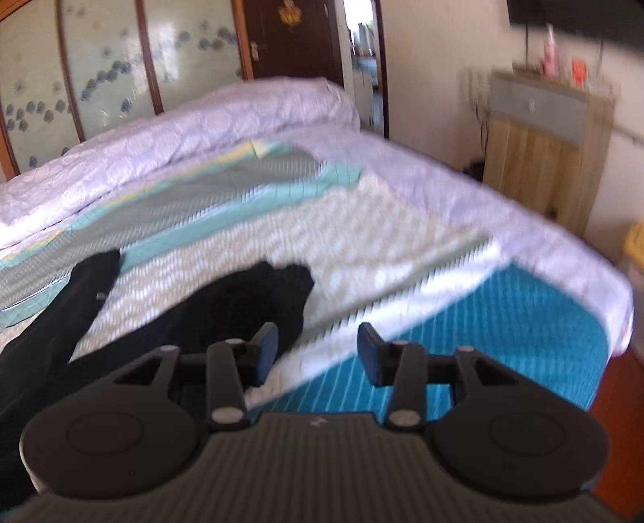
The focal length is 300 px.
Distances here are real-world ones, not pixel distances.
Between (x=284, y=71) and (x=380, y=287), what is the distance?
230.5cm

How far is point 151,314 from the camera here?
0.345m

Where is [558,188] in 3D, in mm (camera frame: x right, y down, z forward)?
(734, -213, 677)

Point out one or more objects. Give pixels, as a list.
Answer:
- pants [225, 306]

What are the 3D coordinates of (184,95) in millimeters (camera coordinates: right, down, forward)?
(-918, -1137, 1719)

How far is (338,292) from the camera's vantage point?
0.333 m

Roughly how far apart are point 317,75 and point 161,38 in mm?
1303

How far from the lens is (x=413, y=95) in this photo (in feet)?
5.151

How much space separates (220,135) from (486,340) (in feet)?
3.124

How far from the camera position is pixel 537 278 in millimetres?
298

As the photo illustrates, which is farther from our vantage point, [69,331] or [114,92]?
[114,92]

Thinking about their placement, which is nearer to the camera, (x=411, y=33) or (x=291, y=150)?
(x=291, y=150)

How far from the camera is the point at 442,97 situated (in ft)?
4.484

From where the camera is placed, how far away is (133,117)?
1.653 metres

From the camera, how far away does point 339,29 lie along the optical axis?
2.051 m

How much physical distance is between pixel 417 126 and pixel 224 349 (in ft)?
6.224

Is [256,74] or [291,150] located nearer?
[291,150]

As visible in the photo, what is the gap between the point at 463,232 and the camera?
1.262ft
